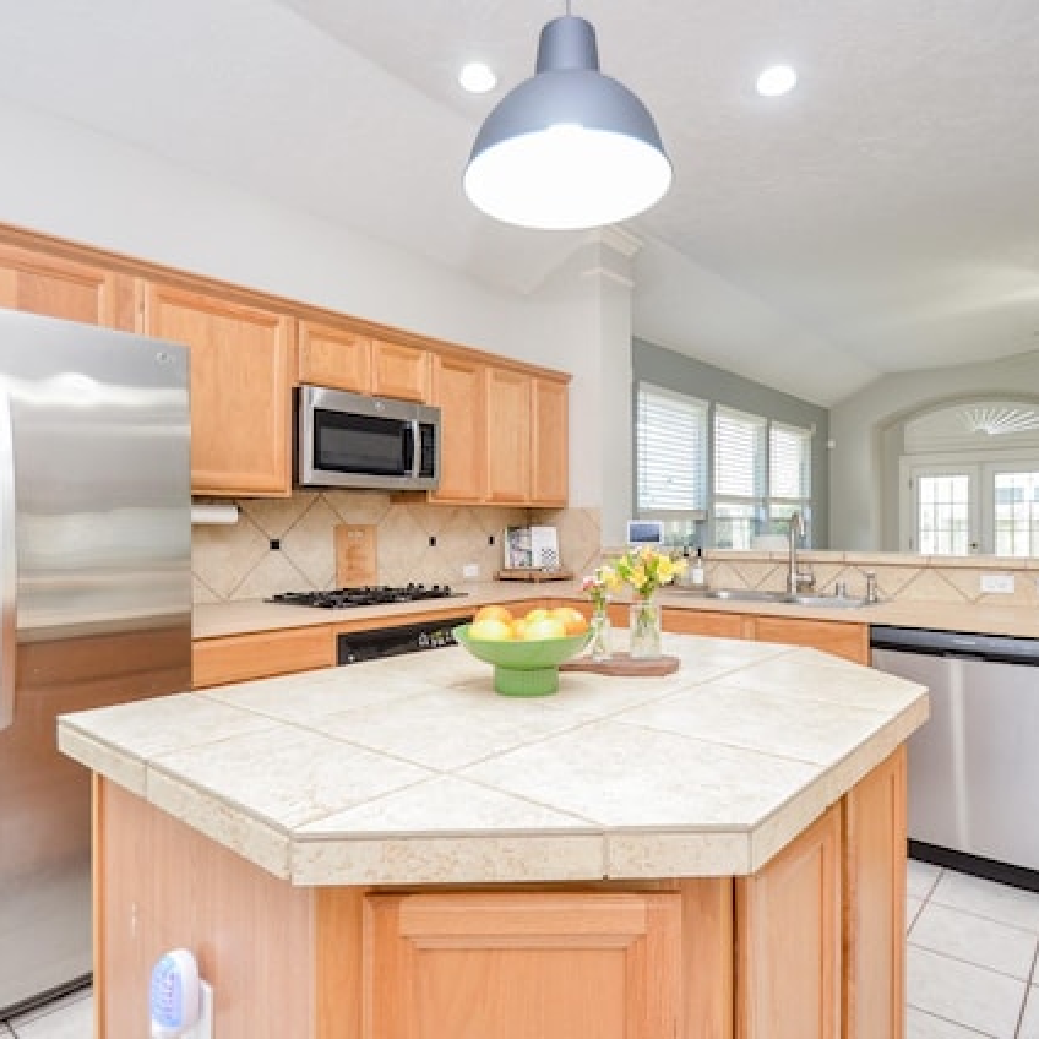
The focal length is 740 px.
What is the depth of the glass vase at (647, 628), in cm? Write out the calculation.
Opposite edges: (645, 598), (645, 658)
Physical size ≈ 13.3 cm
Size in the image = 658 - 598 = 60 px
Depth = focal length * physical size / size in the image = 740 * 13.3 / 60 = 164.0 cm
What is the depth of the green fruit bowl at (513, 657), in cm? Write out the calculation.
Opposite edges: (454, 634), (585, 644)
Physical size ≈ 23.8 cm
Size in the image = sqrt((585 - 454)^2 + (644 - 634)^2) = 131 px
Depth = focal length * physical size / size in the image = 740 * 23.8 / 131 = 134.4 cm
